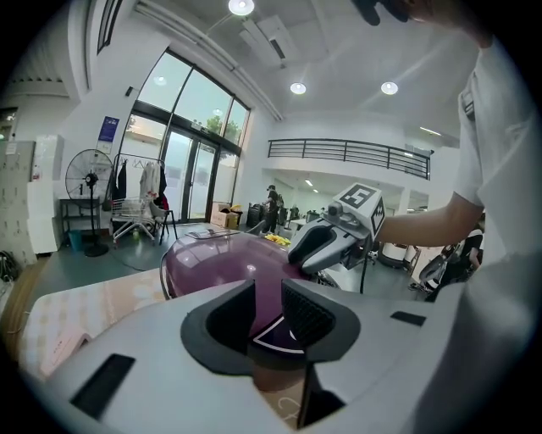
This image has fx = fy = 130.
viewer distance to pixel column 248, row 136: 13.7 ft
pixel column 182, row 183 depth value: 9.6 ft
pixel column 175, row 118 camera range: 7.1 ft
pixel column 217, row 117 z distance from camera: 10.4 ft
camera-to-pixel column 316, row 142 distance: 13.9 ft
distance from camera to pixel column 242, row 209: 15.5 ft
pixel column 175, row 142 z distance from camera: 8.0 ft
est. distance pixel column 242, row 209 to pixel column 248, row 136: 9.0 ft
